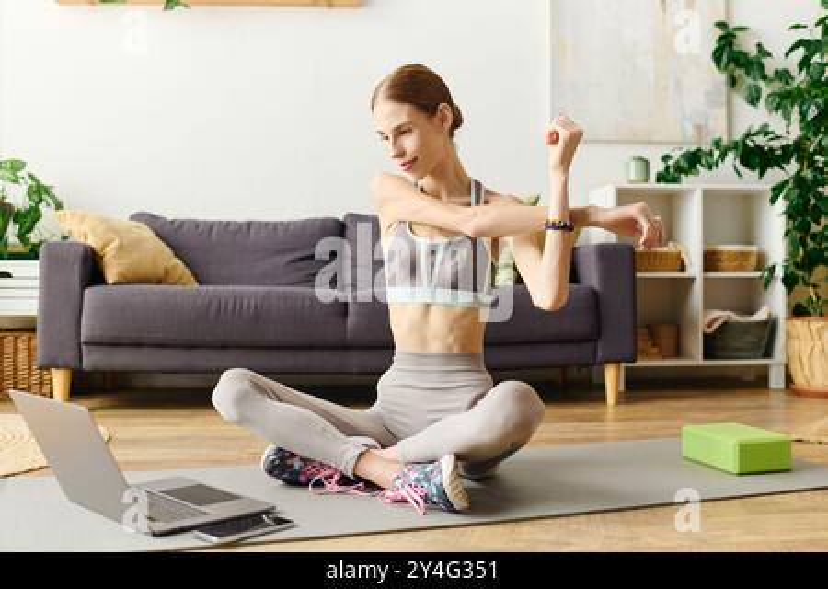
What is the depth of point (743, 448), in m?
1.918
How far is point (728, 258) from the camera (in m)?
3.854
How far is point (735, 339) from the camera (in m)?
3.771
